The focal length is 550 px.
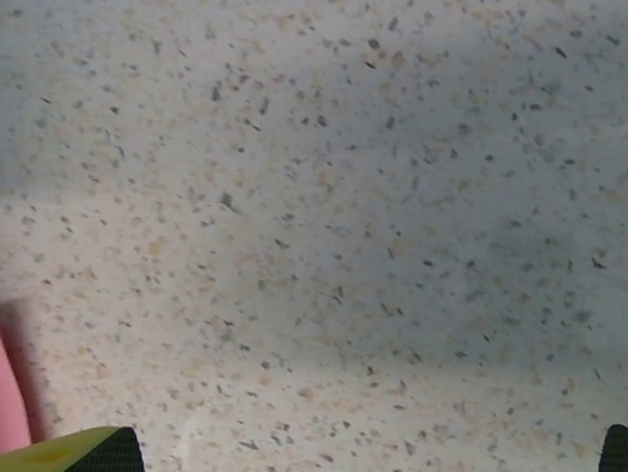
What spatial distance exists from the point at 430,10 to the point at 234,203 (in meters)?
0.074

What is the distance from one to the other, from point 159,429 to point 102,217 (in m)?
0.066

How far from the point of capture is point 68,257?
0.583 ft

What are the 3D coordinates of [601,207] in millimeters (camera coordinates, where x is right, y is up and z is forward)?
(68, 7, 125)

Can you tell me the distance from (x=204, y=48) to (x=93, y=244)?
0.223 feet

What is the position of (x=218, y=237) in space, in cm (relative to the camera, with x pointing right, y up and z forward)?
(-2.7, -0.1, 16.0)

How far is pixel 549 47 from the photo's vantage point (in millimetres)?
132

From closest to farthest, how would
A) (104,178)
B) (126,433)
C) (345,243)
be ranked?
1. (126,433)
2. (345,243)
3. (104,178)

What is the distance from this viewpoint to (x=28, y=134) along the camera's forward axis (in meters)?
0.186

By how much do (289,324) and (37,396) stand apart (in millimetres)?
88

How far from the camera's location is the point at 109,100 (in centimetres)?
17.6

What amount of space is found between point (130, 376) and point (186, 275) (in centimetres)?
3.5

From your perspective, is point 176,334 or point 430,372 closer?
point 430,372

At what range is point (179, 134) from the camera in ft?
0.547

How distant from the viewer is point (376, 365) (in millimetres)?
141

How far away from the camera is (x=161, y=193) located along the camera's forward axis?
0.167 meters

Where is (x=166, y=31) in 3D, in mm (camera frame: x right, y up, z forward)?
(-44, 61, 171)

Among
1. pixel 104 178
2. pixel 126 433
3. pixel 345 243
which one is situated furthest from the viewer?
pixel 104 178

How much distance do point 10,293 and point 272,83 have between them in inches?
4.28

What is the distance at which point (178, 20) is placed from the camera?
0.170 meters

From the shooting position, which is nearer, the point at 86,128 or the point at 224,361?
the point at 224,361

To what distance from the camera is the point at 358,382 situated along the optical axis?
143 mm

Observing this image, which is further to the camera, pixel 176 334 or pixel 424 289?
pixel 176 334
